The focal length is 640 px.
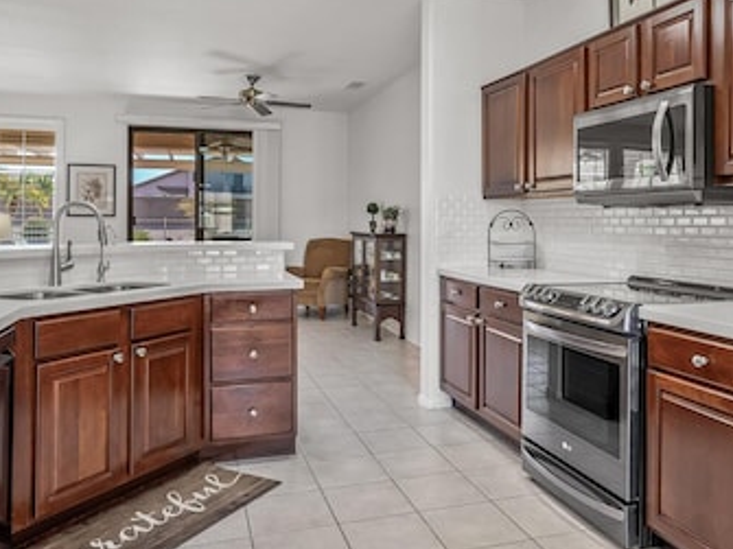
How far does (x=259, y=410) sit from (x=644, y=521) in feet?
6.07

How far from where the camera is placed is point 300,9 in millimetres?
4465

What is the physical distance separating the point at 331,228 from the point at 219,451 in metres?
5.70

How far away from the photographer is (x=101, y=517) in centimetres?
276

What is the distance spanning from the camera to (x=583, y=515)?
8.75 feet

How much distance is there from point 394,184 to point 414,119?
89 centimetres

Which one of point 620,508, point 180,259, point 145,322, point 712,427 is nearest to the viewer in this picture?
point 712,427

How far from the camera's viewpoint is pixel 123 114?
7988 millimetres

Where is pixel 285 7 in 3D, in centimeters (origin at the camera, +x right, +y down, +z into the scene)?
(-57, -191, 442)

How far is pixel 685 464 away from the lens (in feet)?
7.14

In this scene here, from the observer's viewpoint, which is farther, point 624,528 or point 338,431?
point 338,431

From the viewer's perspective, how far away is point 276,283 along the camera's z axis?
10.8ft

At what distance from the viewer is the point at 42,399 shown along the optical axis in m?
2.46

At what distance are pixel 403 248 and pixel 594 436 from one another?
4089 mm

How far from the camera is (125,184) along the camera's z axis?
8.10 metres

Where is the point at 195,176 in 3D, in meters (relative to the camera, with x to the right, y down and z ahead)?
(-2.23, -1.32, 8.39)

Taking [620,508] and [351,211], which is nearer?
[620,508]

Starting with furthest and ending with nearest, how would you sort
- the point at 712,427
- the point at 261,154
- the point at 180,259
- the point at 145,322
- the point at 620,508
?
the point at 261,154 → the point at 180,259 → the point at 145,322 → the point at 620,508 → the point at 712,427

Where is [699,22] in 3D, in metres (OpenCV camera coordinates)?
(1.29, -0.98, 2.34)

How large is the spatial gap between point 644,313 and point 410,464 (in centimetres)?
152

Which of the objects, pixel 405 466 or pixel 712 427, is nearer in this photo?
pixel 712 427

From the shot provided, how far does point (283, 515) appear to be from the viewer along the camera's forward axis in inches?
110

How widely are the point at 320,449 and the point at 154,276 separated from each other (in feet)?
4.18
